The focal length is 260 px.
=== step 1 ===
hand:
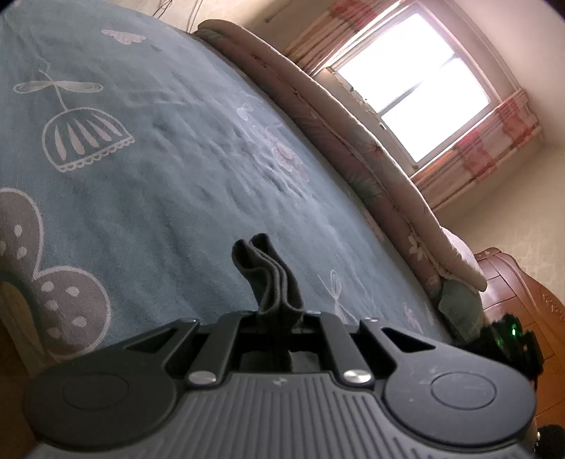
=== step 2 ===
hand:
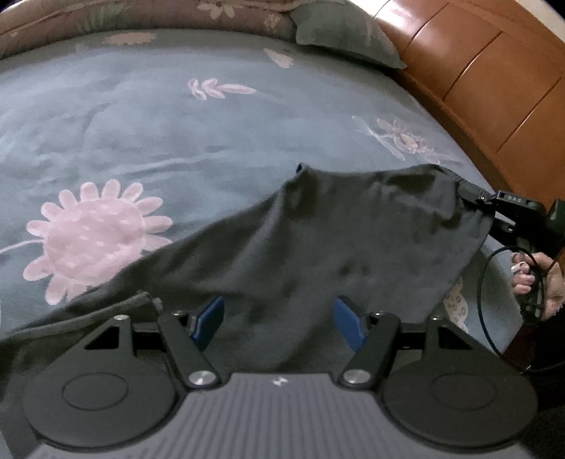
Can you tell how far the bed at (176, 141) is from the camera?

27.6 cm

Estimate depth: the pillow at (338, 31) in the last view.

62.1 cm

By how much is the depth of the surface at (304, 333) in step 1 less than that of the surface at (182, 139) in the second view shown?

18.2 cm

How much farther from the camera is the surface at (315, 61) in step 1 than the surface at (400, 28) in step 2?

128.8 cm

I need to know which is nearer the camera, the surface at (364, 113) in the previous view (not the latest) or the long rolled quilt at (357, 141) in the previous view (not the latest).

The long rolled quilt at (357, 141) in the previous view (not the latest)

